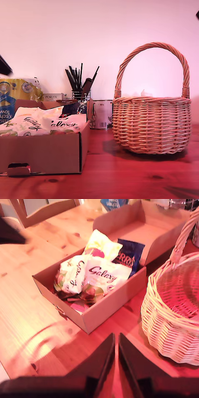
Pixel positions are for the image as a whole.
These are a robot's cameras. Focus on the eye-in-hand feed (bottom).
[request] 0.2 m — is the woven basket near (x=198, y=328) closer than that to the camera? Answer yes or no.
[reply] no
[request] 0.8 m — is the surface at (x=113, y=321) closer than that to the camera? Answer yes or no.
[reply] yes
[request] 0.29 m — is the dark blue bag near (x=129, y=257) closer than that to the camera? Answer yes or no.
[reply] no
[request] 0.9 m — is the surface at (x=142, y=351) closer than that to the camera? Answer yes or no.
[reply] yes
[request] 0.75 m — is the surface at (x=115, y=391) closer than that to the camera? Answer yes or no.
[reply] yes
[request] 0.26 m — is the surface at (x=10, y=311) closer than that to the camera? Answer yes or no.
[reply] no
